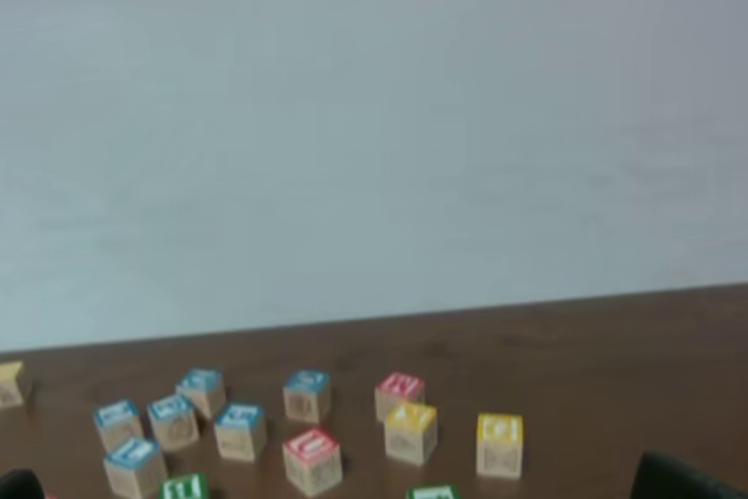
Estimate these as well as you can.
Question: Along whichever side is longest, how long is the yellow-faced cube seen at x=498, y=427? Answer in a sentence.
Answer: End to end, the yellow-faced cube seen at x=498, y=427 spans about 4.2 cm.

Question: What's the distance between the white picture cube seen at x=135, y=460 and the yellow-faced cube seen at x=498, y=427? Answer in a sentence.
Answer: Taking depth into account, the white picture cube seen at x=135, y=460 and the yellow-faced cube seen at x=498, y=427 are 25.6 cm apart.

Question: Compute the depth of the yellow-faced cube seen at x=498, y=427 in camera coordinates. Answer in a sentence.
Answer: Looking through the camera, the yellow-faced cube seen at x=498, y=427 is about 40.5 cm away.

Question: What's the actual width across the yellow-faced cube seen at x=498, y=427? Answer in a sentence.
Answer: The span of the yellow-faced cube seen at x=498, y=427 from edge to edge is 2.9 cm.

Question: The white picture cube seen at x=135, y=460 — depth? Answer in a sentence.
Answer: The distance between the lens and the white picture cube seen at x=135, y=460 is 40.5 cm.

